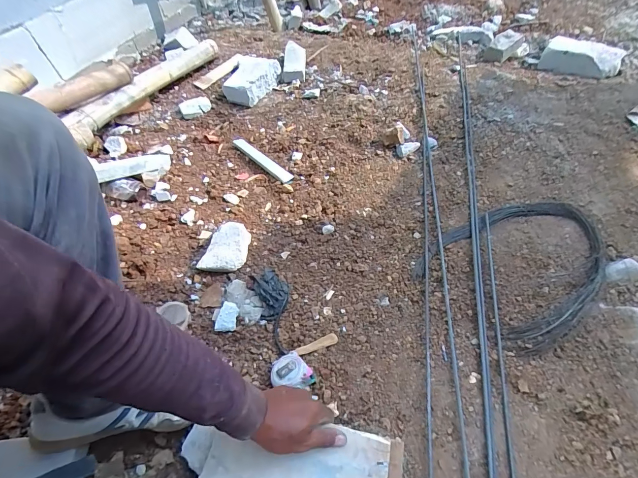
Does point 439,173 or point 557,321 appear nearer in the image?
point 557,321

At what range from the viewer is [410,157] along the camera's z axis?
0.902 meters

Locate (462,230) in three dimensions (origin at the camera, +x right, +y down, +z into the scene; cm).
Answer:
(32.8, -1.9, 74.8)

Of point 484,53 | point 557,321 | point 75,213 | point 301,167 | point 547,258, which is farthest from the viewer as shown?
point 484,53

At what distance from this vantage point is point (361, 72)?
122.0 centimetres

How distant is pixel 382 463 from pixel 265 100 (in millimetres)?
1146

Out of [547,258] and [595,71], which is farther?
[595,71]

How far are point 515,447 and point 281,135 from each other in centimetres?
94.6

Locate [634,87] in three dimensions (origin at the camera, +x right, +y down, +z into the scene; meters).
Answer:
(1.030, -0.497, 1.070)

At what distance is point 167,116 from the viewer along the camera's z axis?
1.176 metres

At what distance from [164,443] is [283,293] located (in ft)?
1.064

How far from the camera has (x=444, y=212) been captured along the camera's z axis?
78.3cm

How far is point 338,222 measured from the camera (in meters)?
0.804

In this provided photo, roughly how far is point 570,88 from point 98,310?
1.407 m

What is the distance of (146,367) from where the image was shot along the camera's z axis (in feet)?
1.019

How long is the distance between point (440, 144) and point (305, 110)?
46.0 centimetres

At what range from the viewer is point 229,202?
34.61 inches

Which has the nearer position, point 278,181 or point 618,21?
point 278,181

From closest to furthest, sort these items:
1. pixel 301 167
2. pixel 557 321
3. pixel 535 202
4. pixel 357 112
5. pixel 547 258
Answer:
pixel 557 321 < pixel 547 258 < pixel 535 202 < pixel 301 167 < pixel 357 112

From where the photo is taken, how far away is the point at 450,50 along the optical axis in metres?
1.346

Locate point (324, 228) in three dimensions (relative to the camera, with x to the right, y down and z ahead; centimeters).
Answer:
(1.4, -2.6, 78.5)

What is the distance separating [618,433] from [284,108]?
114.7 cm

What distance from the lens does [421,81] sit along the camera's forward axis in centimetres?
112.0
